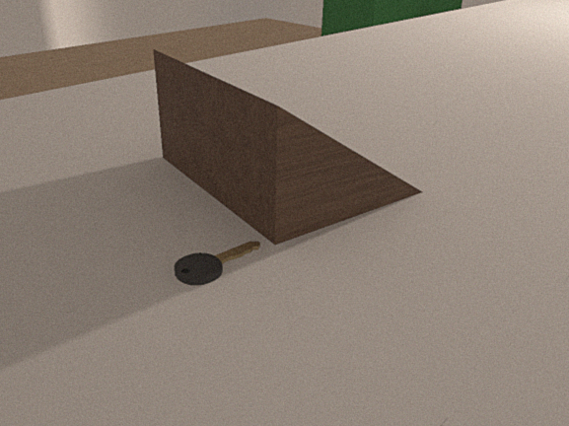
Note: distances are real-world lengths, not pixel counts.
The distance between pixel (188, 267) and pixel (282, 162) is 2.5 inches.
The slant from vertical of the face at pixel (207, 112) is 0 deg.
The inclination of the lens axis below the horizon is 29 deg.
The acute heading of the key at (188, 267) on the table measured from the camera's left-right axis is 31 deg.
